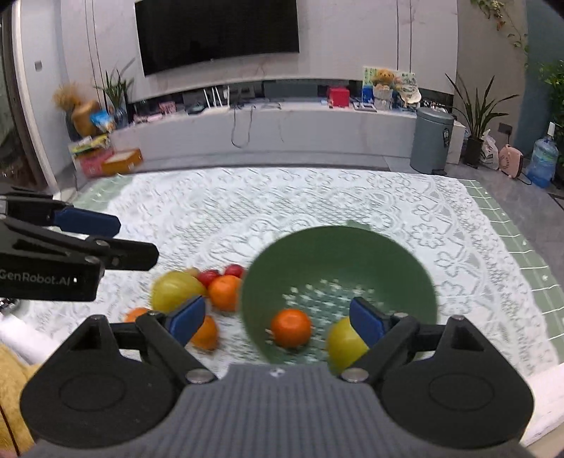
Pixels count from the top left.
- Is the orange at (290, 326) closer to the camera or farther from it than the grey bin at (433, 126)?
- Closer.
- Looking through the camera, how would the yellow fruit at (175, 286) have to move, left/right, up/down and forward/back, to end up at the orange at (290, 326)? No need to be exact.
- Right by 13 cm; down by 3 cm; back by 3 cm.
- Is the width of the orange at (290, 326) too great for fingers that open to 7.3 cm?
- No.
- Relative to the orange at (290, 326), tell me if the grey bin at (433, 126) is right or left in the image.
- Right.
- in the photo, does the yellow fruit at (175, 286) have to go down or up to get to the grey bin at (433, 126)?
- Up.
